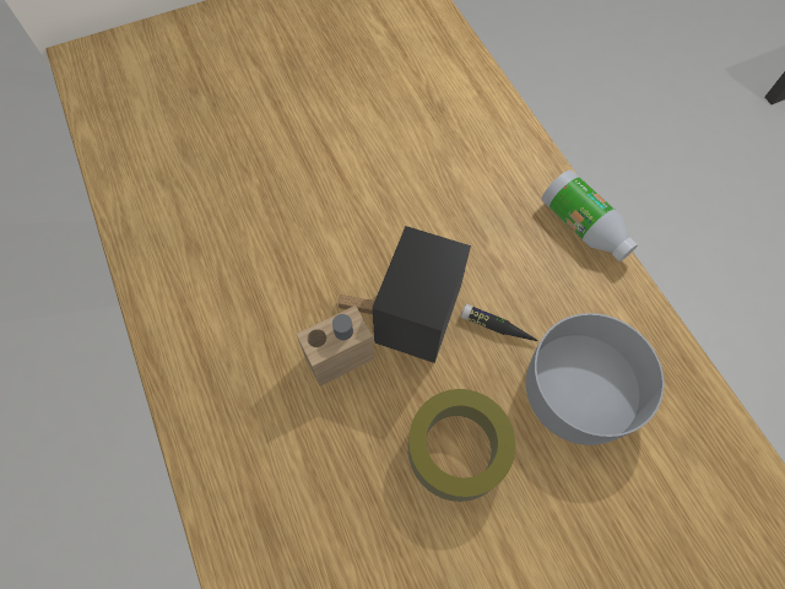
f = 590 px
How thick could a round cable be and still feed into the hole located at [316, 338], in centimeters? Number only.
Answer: 2.1
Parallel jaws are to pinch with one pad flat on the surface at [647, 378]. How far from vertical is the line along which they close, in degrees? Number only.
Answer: 87
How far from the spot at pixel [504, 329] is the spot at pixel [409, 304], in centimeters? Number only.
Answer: 14.9
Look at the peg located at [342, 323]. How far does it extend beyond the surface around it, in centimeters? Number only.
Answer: 2.4
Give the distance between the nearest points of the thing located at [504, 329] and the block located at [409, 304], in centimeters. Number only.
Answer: 1.2
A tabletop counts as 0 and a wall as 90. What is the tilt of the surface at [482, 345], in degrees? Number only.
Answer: 0
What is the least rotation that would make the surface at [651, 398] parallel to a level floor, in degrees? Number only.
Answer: 88
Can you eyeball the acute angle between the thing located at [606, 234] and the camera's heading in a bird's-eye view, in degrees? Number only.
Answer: 38
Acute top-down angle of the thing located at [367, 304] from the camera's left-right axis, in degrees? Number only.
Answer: 12
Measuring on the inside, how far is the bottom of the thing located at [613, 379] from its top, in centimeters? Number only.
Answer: 5.8
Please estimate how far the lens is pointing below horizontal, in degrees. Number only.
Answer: 65
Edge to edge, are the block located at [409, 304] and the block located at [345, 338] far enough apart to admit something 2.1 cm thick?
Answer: no
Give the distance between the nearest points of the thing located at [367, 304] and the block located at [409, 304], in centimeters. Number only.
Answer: 0.8
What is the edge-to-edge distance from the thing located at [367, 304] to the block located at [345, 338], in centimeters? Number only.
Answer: 2.4
